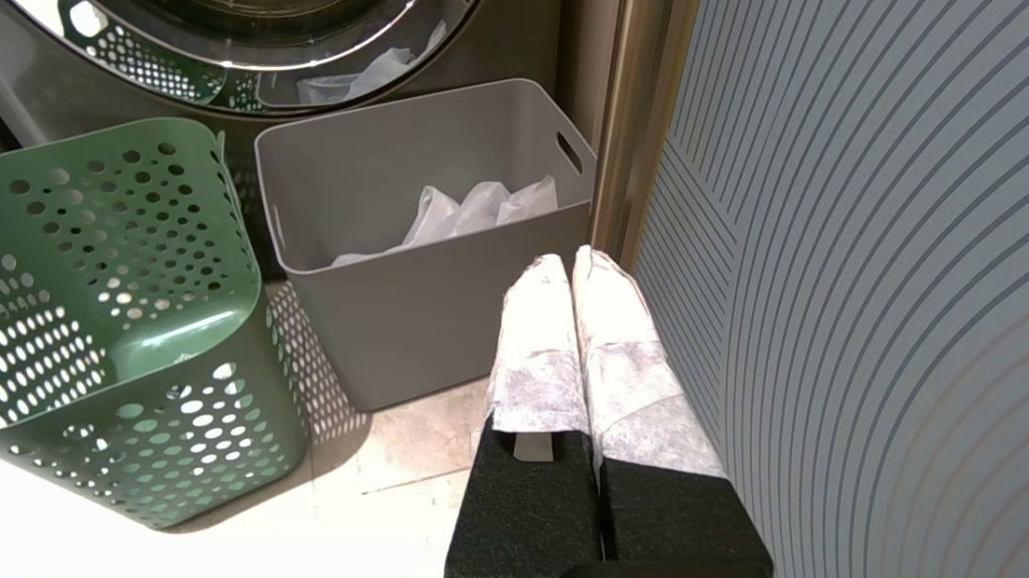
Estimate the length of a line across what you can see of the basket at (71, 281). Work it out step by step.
Actual size ≈ 42.2 cm
Edges: (29, 148), (148, 526)
Apparent size = sqrt((148 - 29)^2 + (526 - 148)^2) = 396 px
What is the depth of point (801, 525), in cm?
37.9
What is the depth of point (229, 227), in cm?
77.0
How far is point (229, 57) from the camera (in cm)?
63.1
